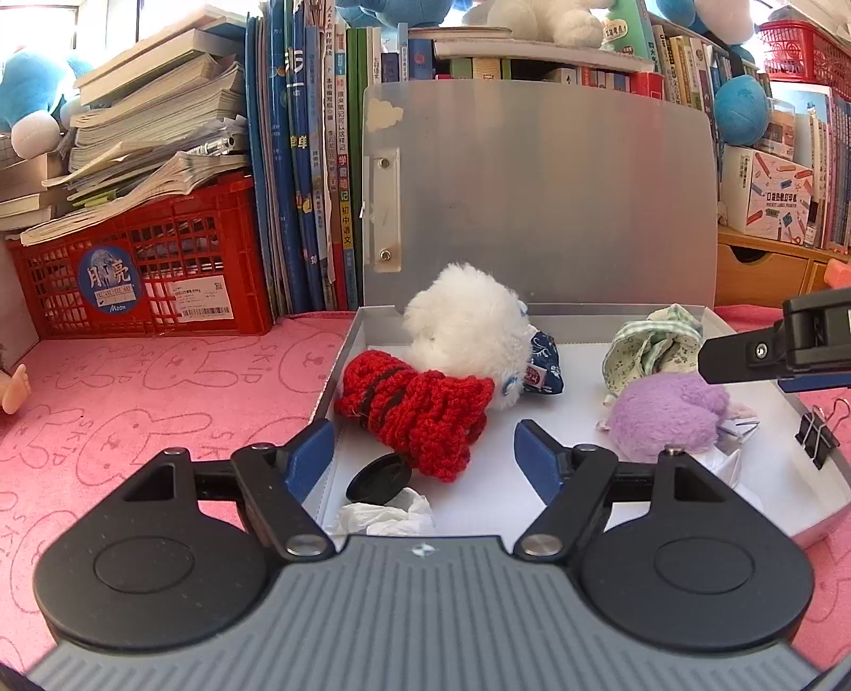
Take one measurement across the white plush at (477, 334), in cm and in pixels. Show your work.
True span ≈ 7.8 cm
Edges: (411, 299), (528, 362)
Span in pixels = √((528 - 411)² + (362 - 299)²) = 133 px
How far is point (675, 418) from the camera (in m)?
0.17
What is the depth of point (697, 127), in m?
0.26
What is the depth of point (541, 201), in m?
0.30
